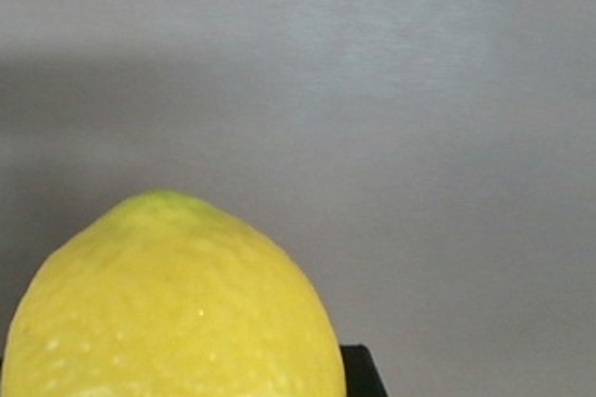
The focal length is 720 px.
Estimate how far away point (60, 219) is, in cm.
27.1
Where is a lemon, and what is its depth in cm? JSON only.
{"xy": [176, 386], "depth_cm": 11.5}
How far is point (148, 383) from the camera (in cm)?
11.5
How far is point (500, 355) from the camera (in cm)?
28.7
